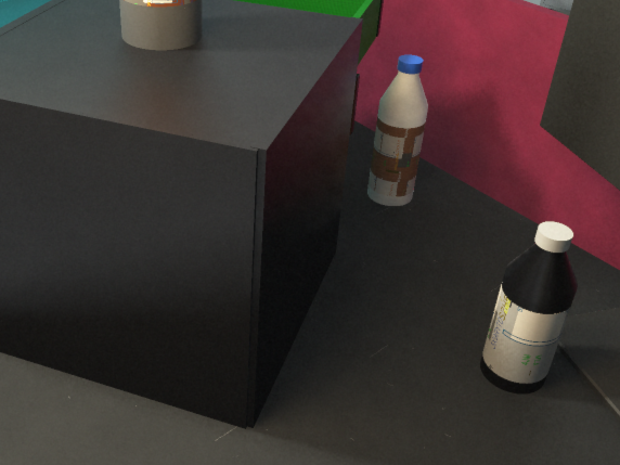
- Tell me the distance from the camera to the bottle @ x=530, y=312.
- roughly 721mm
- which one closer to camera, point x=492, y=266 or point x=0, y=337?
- point x=0, y=337
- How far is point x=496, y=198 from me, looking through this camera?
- roughly 1260mm
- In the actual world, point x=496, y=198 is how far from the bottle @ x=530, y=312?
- roughly 562mm
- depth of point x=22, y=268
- roughly 683mm
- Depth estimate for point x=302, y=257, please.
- roughly 758mm
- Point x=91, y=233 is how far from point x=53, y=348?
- roughly 164mm
